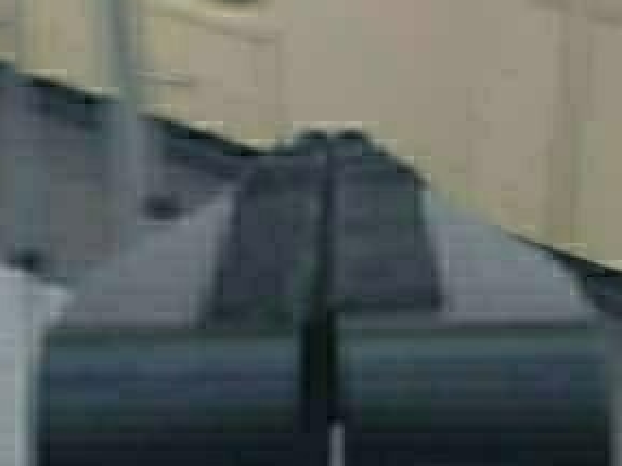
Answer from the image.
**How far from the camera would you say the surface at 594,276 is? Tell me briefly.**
The z-distance from the camera to the surface at 594,276 is 69 inches.

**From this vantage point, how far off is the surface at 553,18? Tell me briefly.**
The distance from the camera to the surface at 553,18 is 61 inches.

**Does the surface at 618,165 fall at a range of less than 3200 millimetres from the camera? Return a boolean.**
true

